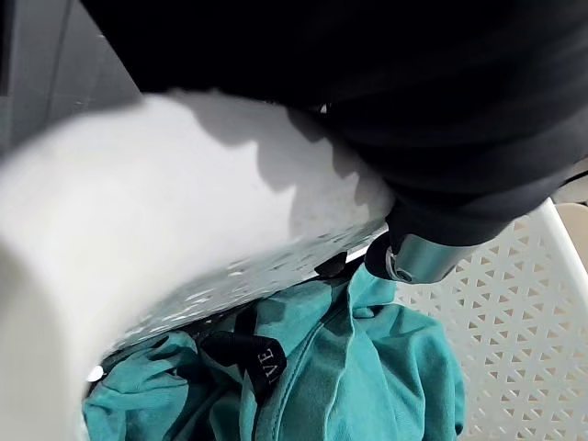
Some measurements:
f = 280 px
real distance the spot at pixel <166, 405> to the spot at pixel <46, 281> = 13.0 cm
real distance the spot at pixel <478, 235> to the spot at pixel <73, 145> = 9.2 cm
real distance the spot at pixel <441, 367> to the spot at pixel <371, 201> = 16.0 cm
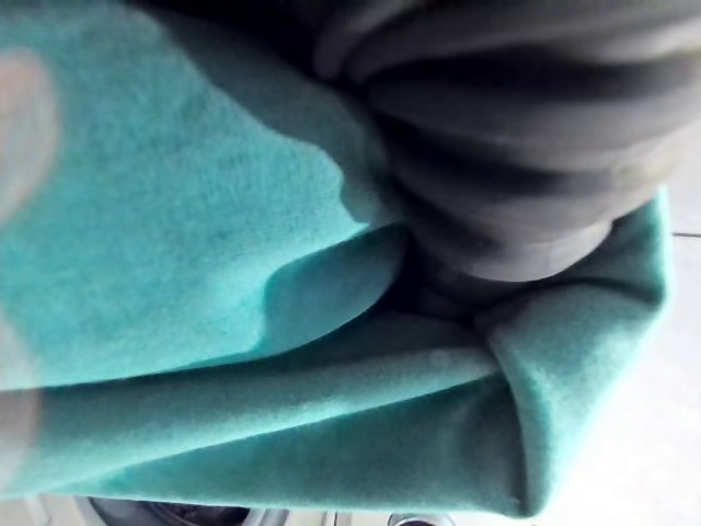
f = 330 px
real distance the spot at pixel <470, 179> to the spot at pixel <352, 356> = 4.3 cm
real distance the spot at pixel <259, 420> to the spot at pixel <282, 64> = 7.0 cm
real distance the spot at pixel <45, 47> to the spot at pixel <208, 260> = 3.9 cm
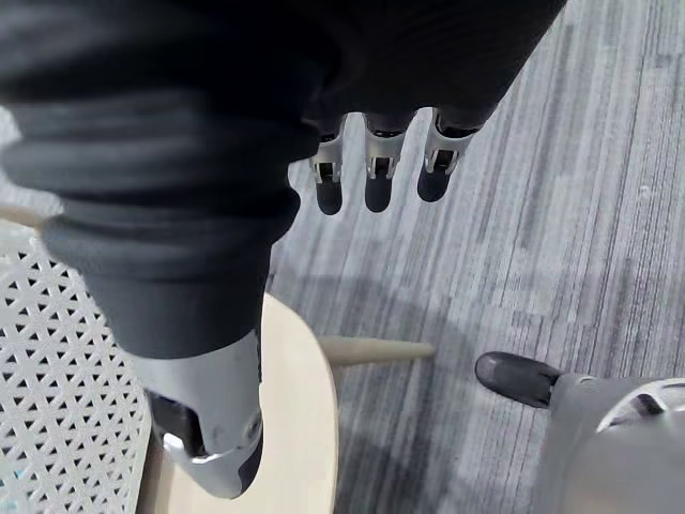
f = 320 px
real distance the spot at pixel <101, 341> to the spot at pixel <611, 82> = 81.1 cm
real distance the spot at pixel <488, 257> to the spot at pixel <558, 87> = 33.8 cm
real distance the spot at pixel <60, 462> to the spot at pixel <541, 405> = 56.8 cm
